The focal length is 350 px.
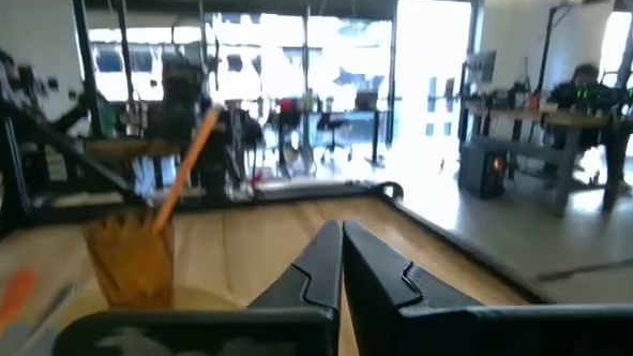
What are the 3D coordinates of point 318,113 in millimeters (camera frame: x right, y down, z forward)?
(25, -776, 4194)

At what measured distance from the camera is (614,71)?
2939 mm

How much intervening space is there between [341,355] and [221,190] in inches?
18.88

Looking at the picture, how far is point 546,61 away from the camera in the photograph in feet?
11.02

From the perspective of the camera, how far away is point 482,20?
3867 mm

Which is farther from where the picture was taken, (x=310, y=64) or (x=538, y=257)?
(x=310, y=64)

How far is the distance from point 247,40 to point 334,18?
1.01 metres

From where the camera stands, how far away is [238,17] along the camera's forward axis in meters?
3.79

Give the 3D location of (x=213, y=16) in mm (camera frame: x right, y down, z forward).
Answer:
(-1107, -1734, 3743)

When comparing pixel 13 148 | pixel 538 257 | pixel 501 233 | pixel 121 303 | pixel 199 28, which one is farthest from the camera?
pixel 199 28

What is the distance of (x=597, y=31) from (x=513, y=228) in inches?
76.83

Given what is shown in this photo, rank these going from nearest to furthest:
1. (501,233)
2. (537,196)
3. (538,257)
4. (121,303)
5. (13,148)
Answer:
(121,303) < (13,148) < (538,257) < (501,233) < (537,196)

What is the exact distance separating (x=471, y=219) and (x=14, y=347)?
294.0 centimetres

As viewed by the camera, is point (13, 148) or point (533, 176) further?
point (533, 176)

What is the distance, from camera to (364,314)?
8.0 centimetres

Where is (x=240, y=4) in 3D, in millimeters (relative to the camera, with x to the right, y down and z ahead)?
(-824, -1874, 3771)

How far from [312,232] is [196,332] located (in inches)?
23.50

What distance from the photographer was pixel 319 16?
393.6cm

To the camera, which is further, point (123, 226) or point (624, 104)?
point (624, 104)

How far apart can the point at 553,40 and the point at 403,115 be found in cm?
164.6

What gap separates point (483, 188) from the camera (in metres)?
3.27

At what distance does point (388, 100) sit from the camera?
4.28 m

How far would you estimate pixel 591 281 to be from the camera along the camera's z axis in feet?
6.33
